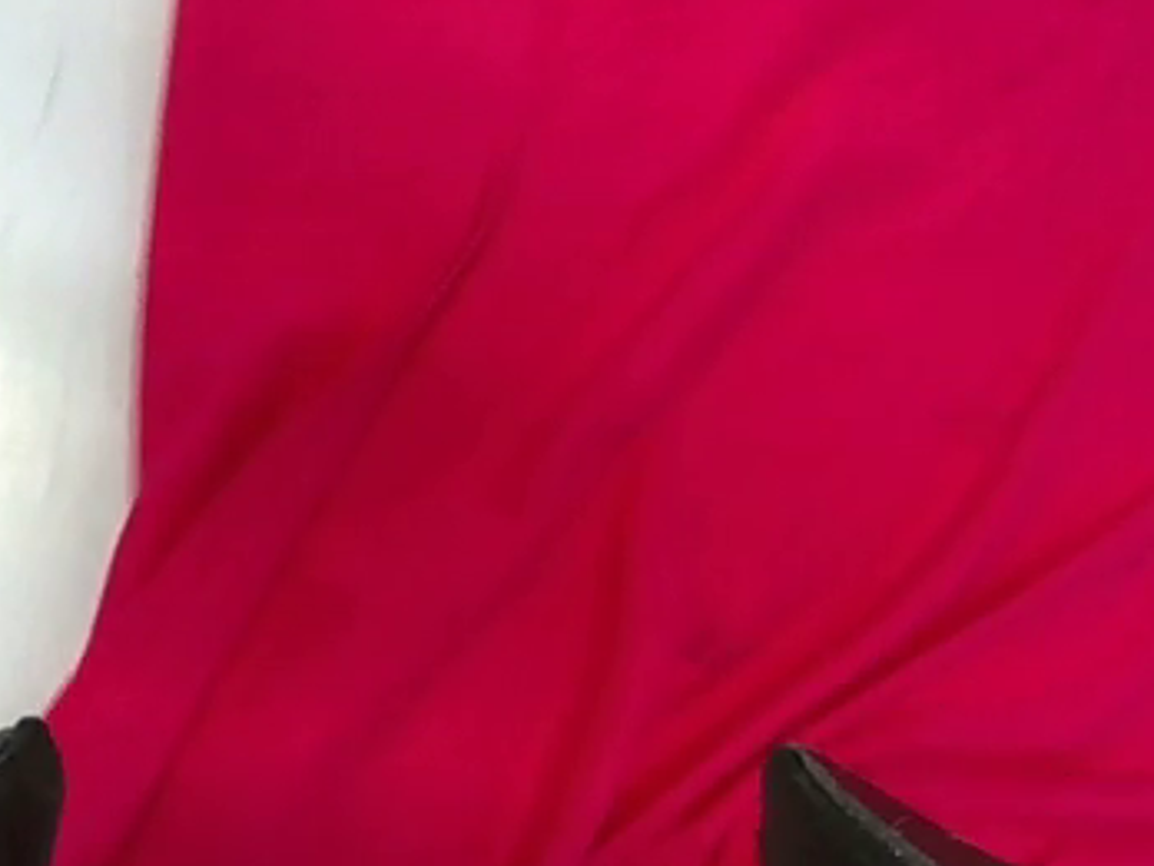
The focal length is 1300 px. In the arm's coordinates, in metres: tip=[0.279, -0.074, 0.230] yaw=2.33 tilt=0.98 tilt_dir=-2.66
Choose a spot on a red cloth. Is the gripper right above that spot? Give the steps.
Red cloth: at (731, 320)
Going straight down, the gripper lands at: (135, 704)
Offset right in the picture ≈ 0.184 m
Offset up in the picture ≈ 0.124 m
Picture right, in the arm's axes = (cos(yaw), sin(yaw)) = (cos(2.33), sin(2.33)) = (-0.688, 0.725)
Picture up, in the arm's axes = (-sin(yaw), cos(yaw)) = (-0.725, -0.688)
Move = offset right × picture right + offset up × picture up = 0.184 × (-0.688, 0.725) + 0.124 × (-0.725, -0.688) = (-0.216, 0.048) m
Target = tip + move = (0.279, -0.074) + (-0.216, 0.048) = (0.063, -0.026) m
Length of the move = √((-0.216)² + 0.048²) = 0.221 m
Lined up (within 0.02 m)? 0.221 ≥ 0.02, so no
